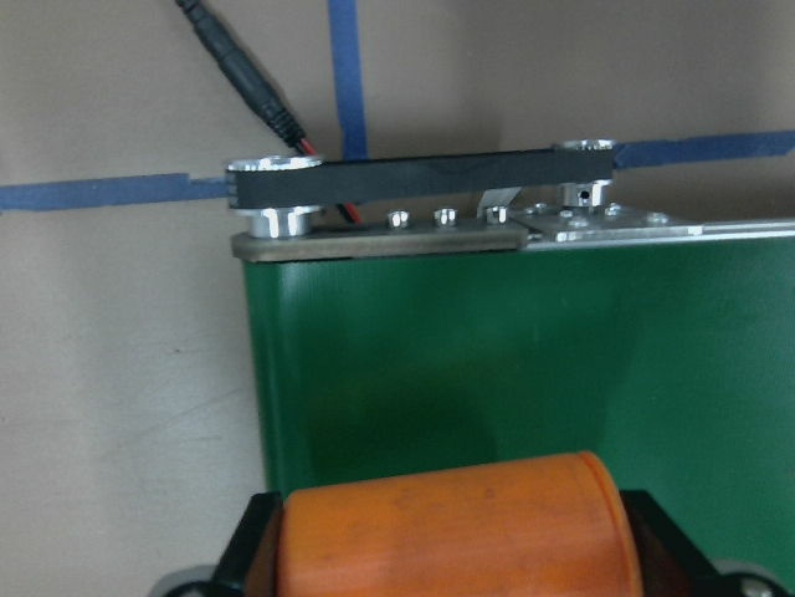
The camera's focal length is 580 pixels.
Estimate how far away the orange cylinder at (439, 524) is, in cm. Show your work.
True span ~ 8.3 cm
Edge pixels: (282, 524), (627, 524)
Span in pixels = 627 - 282 = 345 px
Distance = focal length * true span / span in pixels = 580 * 8.3 / 345 = 14.0 cm
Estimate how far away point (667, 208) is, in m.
0.240
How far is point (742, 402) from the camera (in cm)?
18.5
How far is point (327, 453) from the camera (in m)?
0.173
